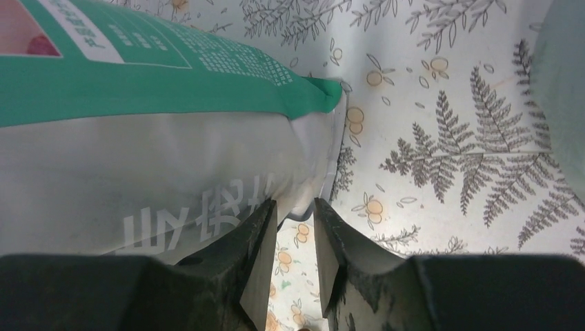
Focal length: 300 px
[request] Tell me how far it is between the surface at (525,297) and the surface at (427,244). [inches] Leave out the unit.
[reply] 6.5
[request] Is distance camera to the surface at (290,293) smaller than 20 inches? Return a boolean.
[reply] true
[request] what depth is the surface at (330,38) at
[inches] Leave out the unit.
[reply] 6.9
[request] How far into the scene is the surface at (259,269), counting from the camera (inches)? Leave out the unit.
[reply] 3.6
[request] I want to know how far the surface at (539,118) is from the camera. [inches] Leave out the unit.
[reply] 5.4
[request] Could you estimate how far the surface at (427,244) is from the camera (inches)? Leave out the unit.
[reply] 7.1
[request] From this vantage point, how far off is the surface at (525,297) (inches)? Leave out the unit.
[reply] 1.2
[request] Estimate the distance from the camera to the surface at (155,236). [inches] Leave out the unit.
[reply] 3.7
